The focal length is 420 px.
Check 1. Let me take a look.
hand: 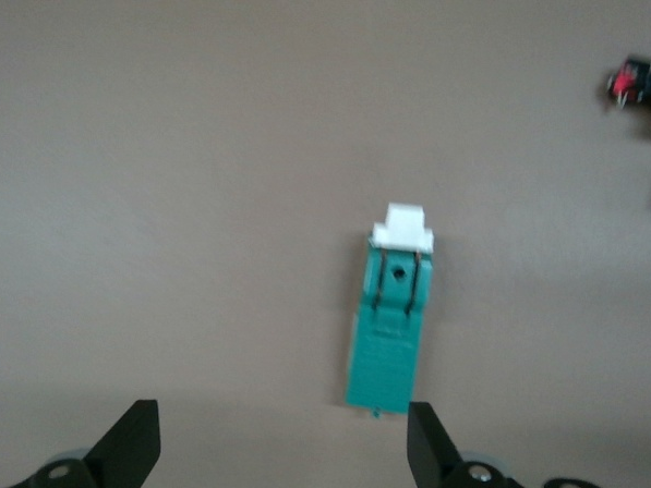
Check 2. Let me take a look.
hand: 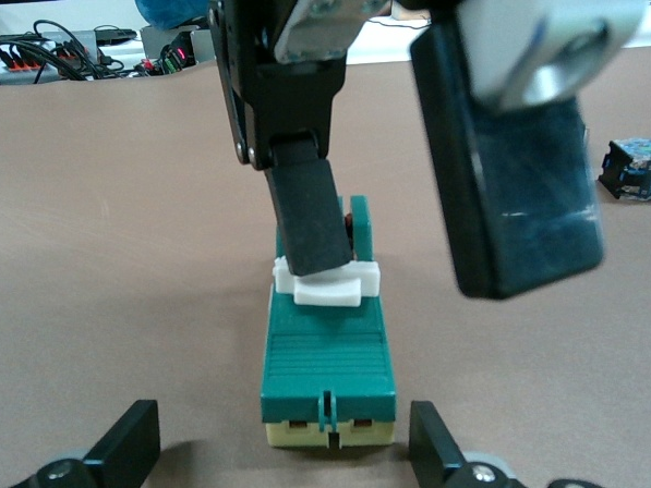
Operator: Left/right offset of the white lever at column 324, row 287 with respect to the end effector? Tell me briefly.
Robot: About 1.6 centimetres right.
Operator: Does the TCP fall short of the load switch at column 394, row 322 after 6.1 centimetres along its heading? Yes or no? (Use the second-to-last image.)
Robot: Yes.
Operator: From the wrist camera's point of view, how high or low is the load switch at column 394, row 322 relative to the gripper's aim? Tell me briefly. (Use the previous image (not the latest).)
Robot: 1.4 centimetres up relative to the gripper axis.
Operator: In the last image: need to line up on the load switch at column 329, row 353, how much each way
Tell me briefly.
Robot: Adjust 1.7 centimetres right and 3.4 centimetres up.
